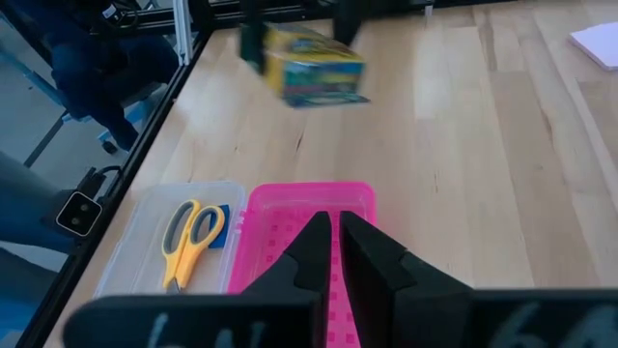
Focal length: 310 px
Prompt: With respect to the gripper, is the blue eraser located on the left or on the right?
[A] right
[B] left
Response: B

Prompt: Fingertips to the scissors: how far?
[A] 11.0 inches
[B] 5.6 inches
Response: A

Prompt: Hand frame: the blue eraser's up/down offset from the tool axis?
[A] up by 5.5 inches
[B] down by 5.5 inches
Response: B

